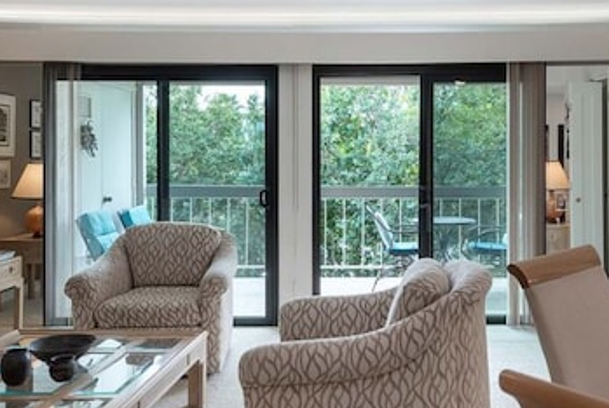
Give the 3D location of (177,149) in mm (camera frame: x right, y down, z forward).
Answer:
(-990, -429, 5304)

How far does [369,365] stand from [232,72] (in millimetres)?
3273

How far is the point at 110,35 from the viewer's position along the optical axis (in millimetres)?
4961

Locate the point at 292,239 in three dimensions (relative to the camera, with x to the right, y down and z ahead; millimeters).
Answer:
(-95, 270, 5305)

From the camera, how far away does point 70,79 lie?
5.10 m

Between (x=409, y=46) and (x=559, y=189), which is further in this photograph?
(x=559, y=189)

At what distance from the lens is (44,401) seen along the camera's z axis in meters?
2.46

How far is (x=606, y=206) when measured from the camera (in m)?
5.69

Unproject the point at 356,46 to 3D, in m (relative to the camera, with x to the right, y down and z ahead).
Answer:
(0.38, -1.17, 5.01)

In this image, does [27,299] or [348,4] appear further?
[27,299]

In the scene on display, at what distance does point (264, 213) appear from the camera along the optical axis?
5.34 meters

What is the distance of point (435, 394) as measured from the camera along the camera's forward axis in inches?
99.7

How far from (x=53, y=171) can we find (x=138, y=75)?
97 centimetres

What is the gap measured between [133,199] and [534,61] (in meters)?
3.21

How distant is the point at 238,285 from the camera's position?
5480mm

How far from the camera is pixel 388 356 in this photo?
247 centimetres

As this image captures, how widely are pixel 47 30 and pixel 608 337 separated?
469 centimetres

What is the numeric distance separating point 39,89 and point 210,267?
281cm

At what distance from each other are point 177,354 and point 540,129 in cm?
337

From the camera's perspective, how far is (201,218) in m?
5.37
